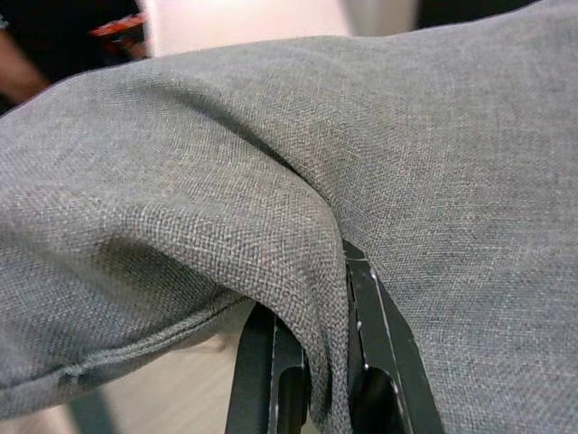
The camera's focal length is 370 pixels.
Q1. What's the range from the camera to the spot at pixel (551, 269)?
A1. ~9.7 cm

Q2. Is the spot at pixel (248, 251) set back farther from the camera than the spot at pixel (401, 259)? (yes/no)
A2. no

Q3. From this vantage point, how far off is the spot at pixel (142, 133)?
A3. ~10.4 cm

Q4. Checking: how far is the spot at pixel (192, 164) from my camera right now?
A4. ~9.2 cm

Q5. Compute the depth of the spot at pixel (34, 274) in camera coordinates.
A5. ~8.1 cm

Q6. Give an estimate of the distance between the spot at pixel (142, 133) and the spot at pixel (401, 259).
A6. ~8.2 cm

